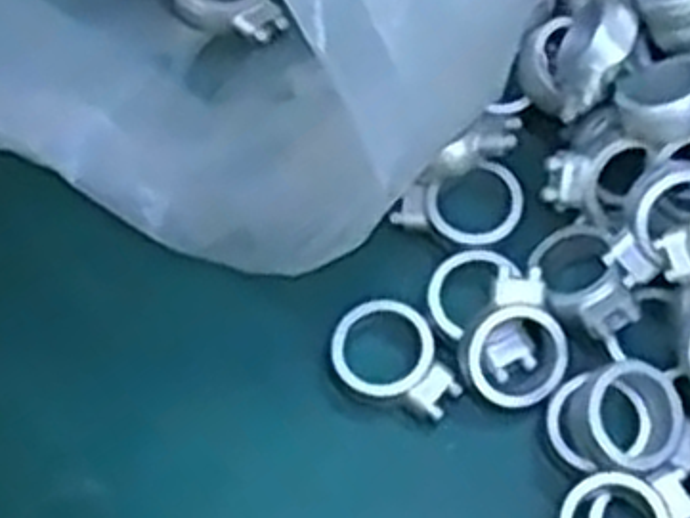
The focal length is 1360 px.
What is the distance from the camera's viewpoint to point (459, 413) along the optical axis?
0.339 metres

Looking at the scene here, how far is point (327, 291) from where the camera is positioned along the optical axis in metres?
0.346

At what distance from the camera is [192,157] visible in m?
0.352

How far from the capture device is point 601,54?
1.084ft

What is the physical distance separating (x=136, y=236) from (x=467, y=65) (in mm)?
111

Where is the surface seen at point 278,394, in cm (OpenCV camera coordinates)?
(-1.6, 3.4, 34.3)

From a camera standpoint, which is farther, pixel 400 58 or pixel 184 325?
pixel 184 325

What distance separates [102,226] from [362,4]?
4.92 inches

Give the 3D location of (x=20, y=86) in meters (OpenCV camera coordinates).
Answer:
(-0.081, -0.043, 0.347)

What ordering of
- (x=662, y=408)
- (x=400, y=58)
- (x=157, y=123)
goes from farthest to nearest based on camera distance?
(x=157, y=123)
(x=662, y=408)
(x=400, y=58)

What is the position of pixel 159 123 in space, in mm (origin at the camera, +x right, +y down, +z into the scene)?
(-48, -35, 355)

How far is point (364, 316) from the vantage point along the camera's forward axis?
0.343 metres

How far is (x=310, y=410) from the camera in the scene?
0.342 metres

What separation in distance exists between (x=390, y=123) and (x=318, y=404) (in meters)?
0.093

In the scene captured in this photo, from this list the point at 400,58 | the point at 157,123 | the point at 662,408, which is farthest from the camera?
the point at 157,123

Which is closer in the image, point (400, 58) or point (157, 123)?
point (400, 58)

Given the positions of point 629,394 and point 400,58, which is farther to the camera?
point 629,394

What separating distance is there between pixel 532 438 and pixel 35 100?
0.493 feet

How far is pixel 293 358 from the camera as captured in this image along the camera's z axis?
0.344 meters

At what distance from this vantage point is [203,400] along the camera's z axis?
344mm

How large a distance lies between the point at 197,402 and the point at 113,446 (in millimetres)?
23

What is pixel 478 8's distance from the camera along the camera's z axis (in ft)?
0.915
